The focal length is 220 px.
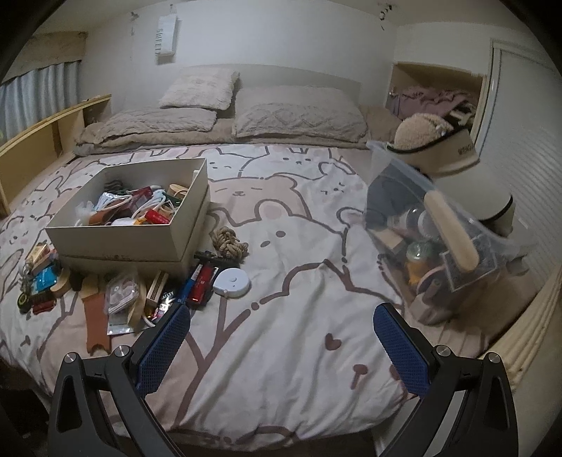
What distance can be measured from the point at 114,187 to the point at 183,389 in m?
0.501

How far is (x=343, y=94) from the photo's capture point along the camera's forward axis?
40.32 inches

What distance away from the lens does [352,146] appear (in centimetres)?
95.9

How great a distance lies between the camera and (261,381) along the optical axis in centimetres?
22.2

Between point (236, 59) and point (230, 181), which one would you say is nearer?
point (230, 181)

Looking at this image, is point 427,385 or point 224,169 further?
point 224,169

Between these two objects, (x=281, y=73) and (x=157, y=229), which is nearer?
(x=157, y=229)

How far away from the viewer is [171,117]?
32.99 inches

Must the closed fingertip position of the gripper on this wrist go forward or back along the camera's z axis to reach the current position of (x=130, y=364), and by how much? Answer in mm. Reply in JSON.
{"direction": "back", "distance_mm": 74}

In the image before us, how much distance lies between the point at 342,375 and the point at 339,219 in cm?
35.6

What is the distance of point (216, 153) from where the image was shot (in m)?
0.772

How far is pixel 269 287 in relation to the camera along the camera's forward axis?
1.108 feet

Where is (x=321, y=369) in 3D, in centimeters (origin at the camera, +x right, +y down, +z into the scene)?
(4.8, 15.9, 23.6)

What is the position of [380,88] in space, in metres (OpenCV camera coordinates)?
(0.700, -1.101, 1.149)

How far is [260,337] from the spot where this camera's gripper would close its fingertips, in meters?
0.169

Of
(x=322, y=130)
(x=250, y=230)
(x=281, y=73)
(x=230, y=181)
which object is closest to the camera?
(x=250, y=230)

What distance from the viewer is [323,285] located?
1.142 feet

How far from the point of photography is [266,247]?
40.8 centimetres

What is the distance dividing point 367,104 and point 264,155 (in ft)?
3.386

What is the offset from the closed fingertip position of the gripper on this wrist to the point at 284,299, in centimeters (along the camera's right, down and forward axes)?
(0.1, 5.0, 19.3)

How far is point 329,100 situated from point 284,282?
3.489 feet

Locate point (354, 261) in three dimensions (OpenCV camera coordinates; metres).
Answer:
(0.138, 0.037, 0.402)

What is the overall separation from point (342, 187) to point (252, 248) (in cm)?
37.7

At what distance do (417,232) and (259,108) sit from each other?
925mm

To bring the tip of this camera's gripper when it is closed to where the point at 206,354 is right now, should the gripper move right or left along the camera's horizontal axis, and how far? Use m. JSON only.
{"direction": "left", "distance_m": 0.099}

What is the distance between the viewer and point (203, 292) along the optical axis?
30.7cm

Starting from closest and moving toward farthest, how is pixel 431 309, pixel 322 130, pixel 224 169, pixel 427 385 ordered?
pixel 427 385, pixel 431 309, pixel 224 169, pixel 322 130
